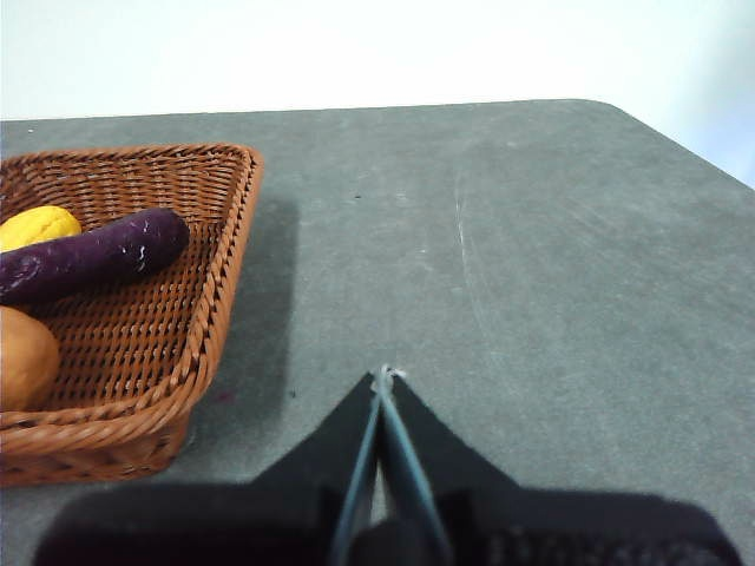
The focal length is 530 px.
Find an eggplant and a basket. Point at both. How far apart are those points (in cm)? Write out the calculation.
Eggplant: at (124, 250), depth ≈ 31.2 cm
Basket: at (139, 342), depth ≈ 30.5 cm
Offset in the image plane ≈ 5.4 cm
Depth offset = 31.2 − 30.5 = 0.7 cm
Straight-line distance = √(offset in the image plane² + depth offset²) = √(5.4² + 0.7²) = 5.4 cm
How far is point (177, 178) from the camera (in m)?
0.412
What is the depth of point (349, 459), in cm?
8.6
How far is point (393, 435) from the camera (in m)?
0.103
